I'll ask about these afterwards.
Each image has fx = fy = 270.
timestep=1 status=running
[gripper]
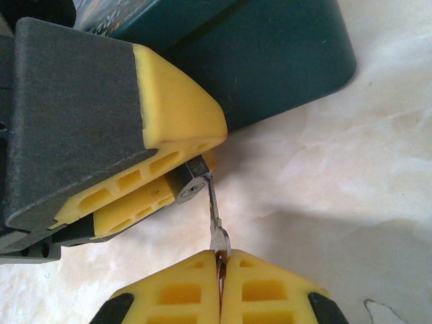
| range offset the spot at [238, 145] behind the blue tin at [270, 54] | 4.1 cm |
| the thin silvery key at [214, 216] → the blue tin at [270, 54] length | 6.6 cm |
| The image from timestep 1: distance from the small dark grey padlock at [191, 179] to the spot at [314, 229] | 5.1 cm |
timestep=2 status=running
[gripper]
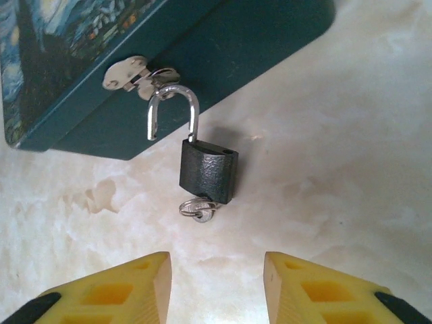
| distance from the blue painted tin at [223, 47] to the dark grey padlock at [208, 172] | 6.0 cm |
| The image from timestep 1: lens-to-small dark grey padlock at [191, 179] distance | 9.6 cm |
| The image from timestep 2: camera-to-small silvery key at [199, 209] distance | 14.7 cm |
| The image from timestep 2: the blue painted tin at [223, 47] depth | 11.9 cm |
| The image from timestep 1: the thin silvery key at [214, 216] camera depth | 10.2 cm |
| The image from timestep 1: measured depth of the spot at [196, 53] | 10.0 cm |
